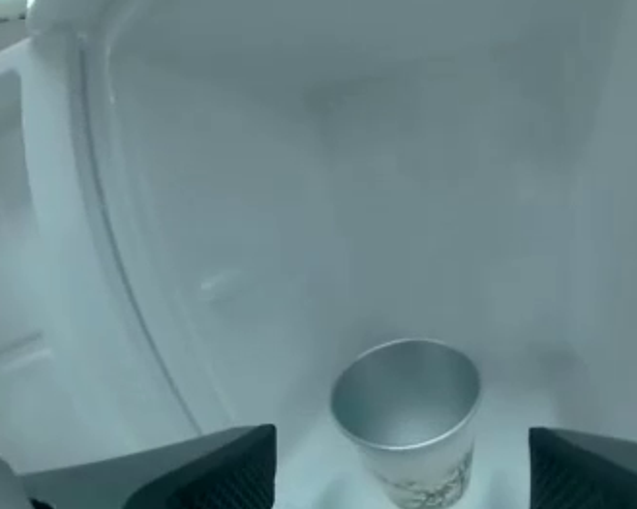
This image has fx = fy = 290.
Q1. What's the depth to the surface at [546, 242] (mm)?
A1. 172

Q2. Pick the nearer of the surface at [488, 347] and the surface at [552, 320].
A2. surface at [552, 320]

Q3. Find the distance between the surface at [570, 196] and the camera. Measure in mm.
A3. 158

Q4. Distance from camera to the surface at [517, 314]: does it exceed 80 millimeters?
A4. Yes.

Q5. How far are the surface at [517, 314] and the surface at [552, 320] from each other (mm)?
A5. 29

